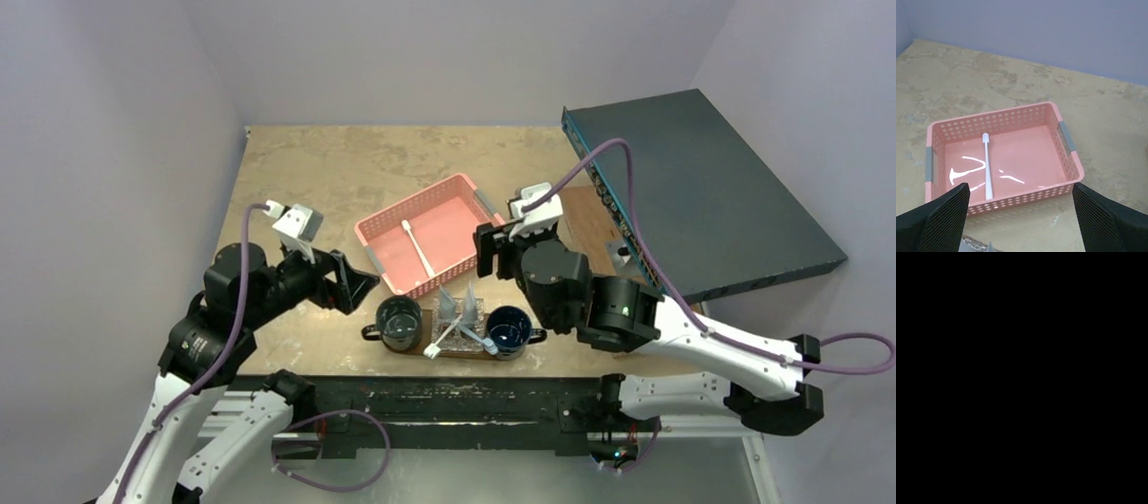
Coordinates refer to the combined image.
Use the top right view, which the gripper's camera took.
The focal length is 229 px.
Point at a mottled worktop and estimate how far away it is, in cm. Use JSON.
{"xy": [903, 105], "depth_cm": 65.8}
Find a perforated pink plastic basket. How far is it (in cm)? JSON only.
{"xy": [995, 115], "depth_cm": 53.4}
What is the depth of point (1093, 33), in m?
0.634
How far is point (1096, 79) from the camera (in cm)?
71.2
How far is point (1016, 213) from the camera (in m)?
0.472
